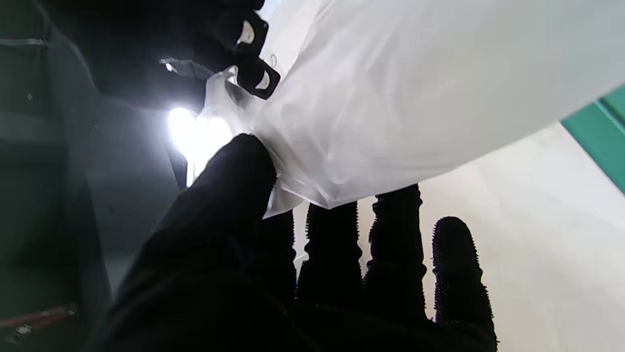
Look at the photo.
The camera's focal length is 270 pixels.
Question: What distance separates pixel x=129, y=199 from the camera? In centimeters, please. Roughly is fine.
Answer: 235 centimeters

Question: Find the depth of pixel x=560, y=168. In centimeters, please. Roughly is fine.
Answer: 47 centimeters

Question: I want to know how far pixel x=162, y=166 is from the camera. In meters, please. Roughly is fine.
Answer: 2.50 meters

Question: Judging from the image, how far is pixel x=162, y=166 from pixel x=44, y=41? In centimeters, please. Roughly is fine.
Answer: 141 centimeters

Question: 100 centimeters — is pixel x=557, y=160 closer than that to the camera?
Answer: yes

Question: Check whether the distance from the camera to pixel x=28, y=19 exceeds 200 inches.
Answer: no

